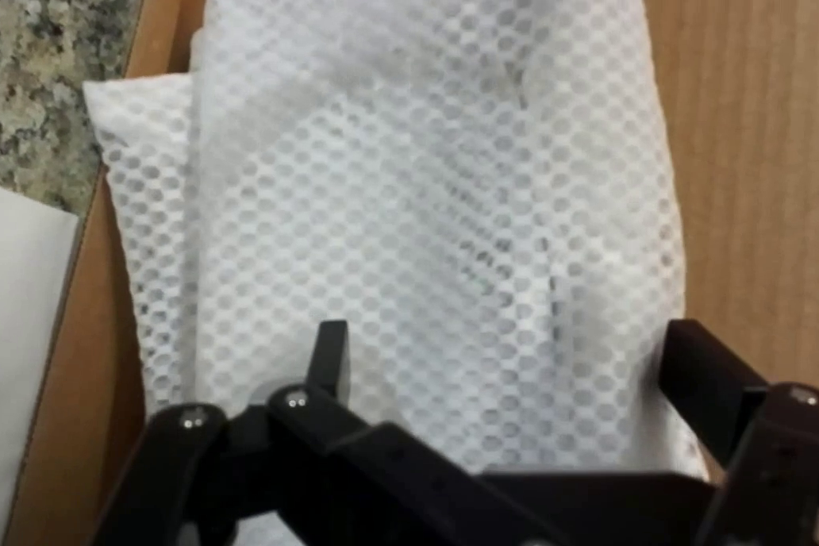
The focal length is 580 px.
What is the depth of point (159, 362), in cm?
16.8
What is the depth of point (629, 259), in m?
0.153
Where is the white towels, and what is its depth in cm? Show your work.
Location: (429, 199)
Edges: (122, 237), (681, 237)
Size in pixels = 681 - 122 = 559 px
Real size ≈ 15.9 cm
Distance from the camera = focal length · real size / size in pixels = 580 · 15.9 / 559 = 16.5 cm
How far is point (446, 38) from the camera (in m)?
0.160
